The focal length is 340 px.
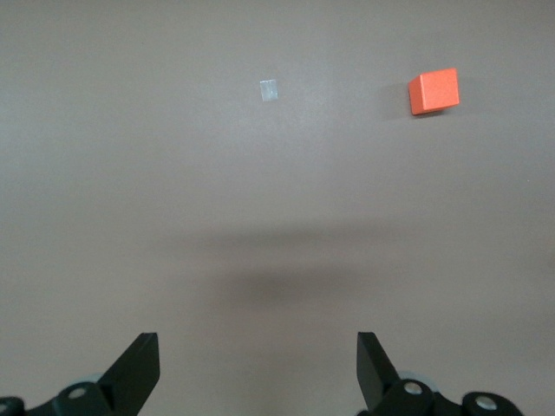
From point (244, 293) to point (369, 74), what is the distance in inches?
15.55

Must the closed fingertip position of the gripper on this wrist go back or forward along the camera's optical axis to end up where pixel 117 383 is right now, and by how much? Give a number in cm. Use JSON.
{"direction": "back", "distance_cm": 5.0}

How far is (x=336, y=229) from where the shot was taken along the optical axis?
534 millimetres

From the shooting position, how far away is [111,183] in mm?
538

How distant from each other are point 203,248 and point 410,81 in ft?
1.329

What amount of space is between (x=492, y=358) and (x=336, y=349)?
260 millimetres

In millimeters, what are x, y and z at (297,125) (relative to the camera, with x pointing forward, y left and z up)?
(513, -27, 132)

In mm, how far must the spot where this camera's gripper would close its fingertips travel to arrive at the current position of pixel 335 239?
385

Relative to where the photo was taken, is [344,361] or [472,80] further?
[344,361]

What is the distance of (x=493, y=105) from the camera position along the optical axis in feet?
1.629

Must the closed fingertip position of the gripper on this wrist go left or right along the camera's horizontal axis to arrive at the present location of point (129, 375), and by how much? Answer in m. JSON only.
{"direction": "left", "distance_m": 0.044}

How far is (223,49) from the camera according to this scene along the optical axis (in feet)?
1.645

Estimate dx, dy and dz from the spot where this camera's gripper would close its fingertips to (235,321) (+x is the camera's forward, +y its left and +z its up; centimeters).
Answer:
(39.9, 6.5, -12.1)

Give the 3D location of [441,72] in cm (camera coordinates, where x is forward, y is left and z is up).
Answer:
(44.8, -21.7, 18.8)

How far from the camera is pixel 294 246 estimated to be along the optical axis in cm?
54.0

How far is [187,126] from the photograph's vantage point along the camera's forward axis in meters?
0.520

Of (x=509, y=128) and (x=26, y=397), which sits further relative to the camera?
(x=26, y=397)

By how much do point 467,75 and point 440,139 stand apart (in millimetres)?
99

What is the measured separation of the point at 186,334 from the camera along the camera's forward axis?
57.0 centimetres

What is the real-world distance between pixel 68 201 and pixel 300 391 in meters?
0.504

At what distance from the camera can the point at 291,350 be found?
1.859 feet

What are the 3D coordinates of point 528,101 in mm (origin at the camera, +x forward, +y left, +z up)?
(493, -368, 163)

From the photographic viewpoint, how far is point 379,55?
1.618 feet

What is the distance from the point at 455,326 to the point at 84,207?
63.9cm
